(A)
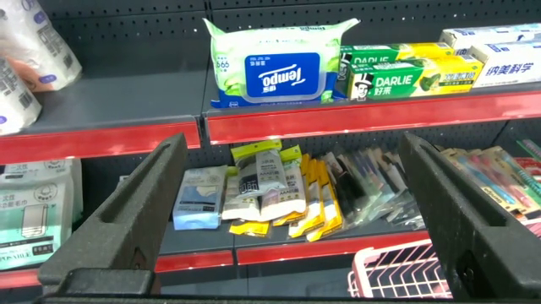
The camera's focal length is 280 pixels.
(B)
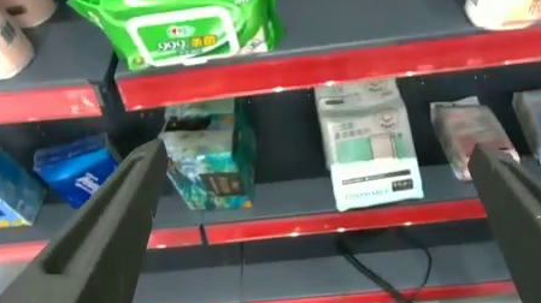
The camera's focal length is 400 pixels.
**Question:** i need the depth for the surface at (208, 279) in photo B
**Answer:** 1063 mm, roughly.

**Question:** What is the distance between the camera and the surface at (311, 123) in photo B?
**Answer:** Depth: 925 mm.

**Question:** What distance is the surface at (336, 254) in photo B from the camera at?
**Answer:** 1076 mm from the camera.

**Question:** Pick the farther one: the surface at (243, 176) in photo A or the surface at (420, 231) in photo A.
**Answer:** The surface at (420, 231) in photo A, it's more distant.

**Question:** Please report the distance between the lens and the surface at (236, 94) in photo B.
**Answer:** Somewhere near 503 mm.

